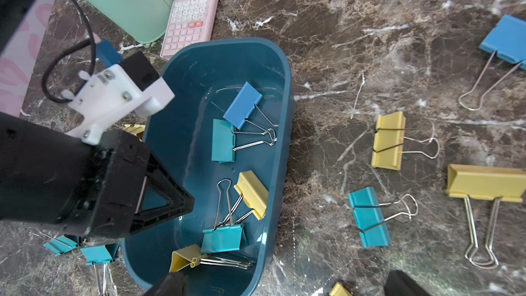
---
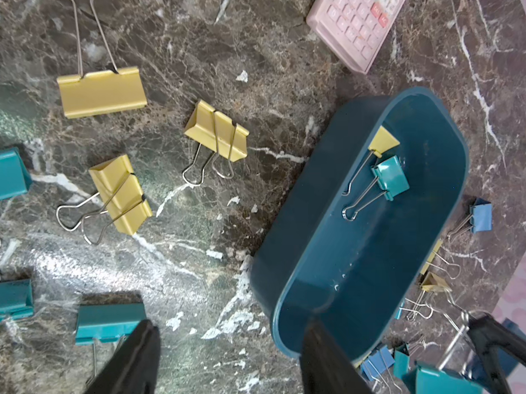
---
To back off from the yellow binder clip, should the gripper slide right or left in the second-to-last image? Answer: left
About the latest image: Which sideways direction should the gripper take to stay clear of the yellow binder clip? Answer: right
